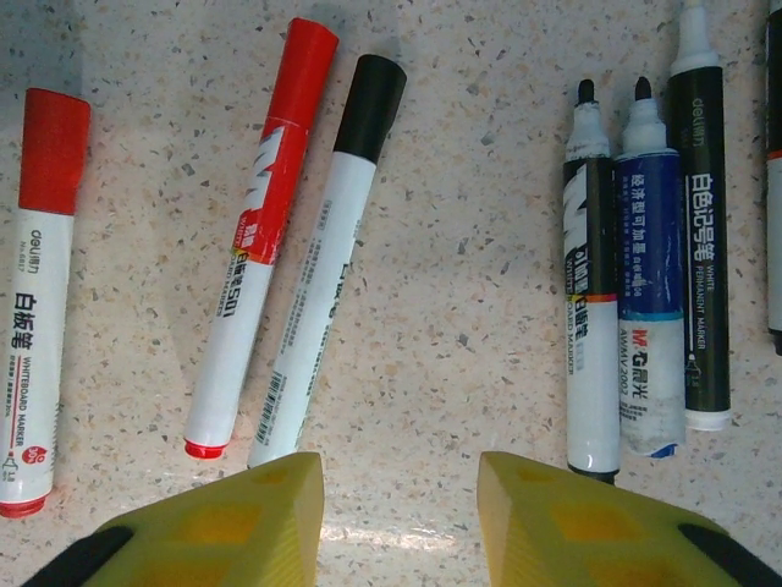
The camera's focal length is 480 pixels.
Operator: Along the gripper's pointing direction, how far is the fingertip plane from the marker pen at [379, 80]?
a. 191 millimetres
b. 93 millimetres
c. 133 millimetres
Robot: b. 93 millimetres
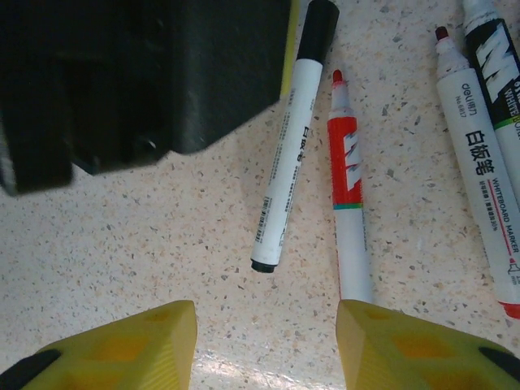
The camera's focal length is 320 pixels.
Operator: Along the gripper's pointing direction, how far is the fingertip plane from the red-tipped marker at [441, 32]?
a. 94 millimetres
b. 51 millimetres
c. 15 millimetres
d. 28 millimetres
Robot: a. 94 millimetres
